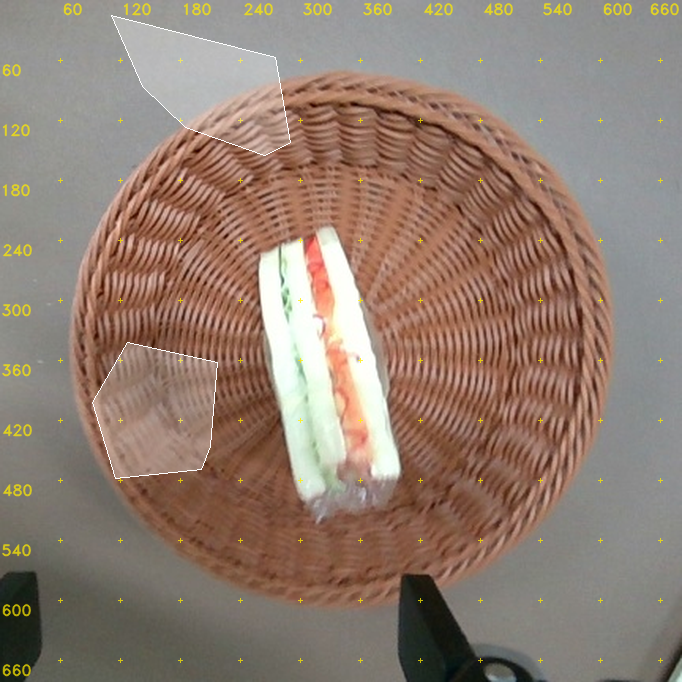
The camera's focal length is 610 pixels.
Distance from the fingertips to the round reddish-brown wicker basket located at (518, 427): 9.9 inches.
